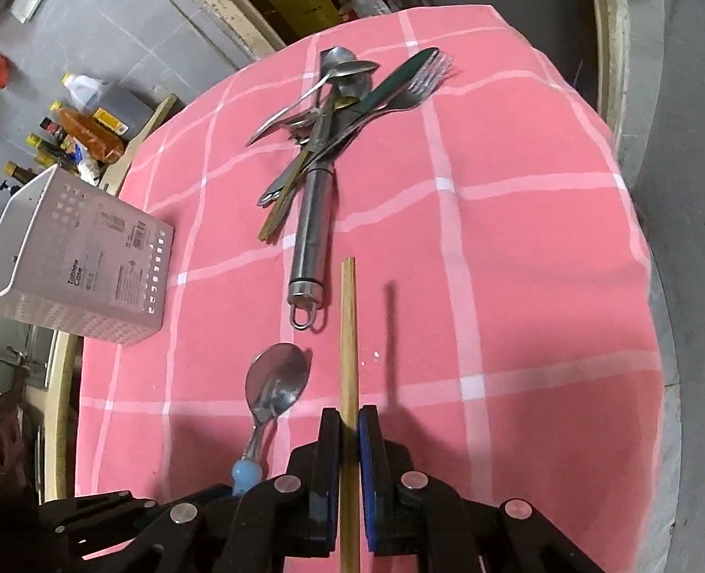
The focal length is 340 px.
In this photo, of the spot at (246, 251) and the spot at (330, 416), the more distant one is the spot at (246, 251).
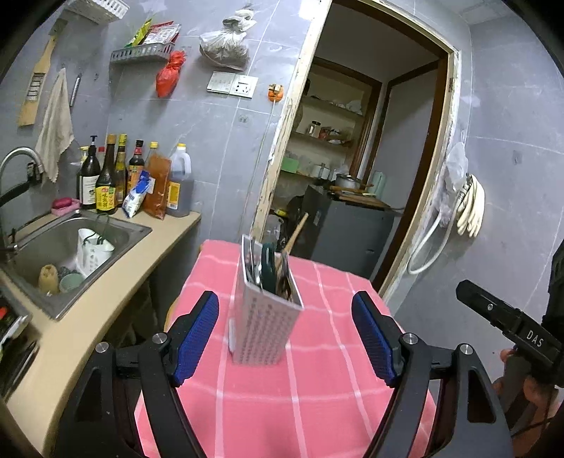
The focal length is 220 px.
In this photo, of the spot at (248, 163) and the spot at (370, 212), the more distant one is the spot at (370, 212).
